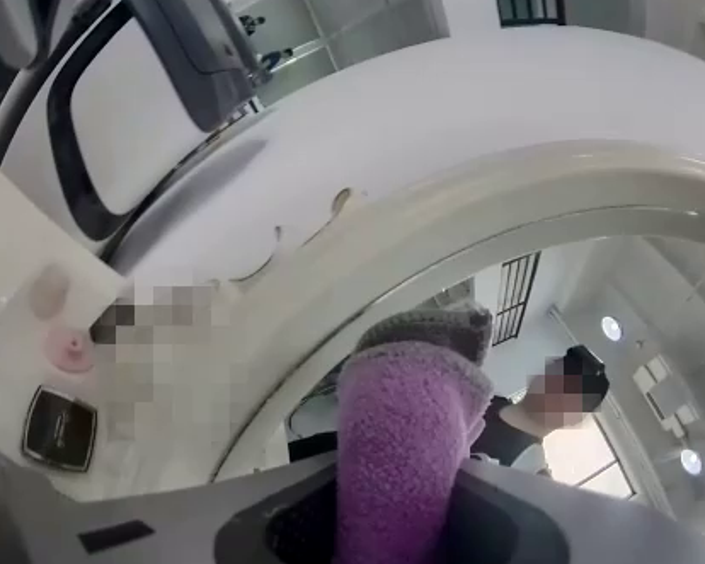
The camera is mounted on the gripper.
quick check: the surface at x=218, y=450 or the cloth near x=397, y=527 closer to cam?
When the surface at x=218, y=450 and the cloth near x=397, y=527 are compared by distance to the camera, the closer is the cloth near x=397, y=527.
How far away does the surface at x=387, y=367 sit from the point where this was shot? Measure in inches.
From where the picture was taken, the surface at x=387, y=367 is about 2.9 inches away.
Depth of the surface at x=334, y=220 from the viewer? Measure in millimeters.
The distance from the camera to the surface at x=334, y=220 is 178 millimeters.
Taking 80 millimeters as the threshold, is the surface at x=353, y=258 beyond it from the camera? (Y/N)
Y
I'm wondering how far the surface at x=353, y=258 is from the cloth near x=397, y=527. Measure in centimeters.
The cloth near x=397, y=527 and the surface at x=353, y=258 sit about 12.6 centimeters from each other.
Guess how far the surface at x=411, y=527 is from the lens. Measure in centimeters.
The estimated depth of the surface at x=411, y=527 from the camera is 5.1 centimeters.
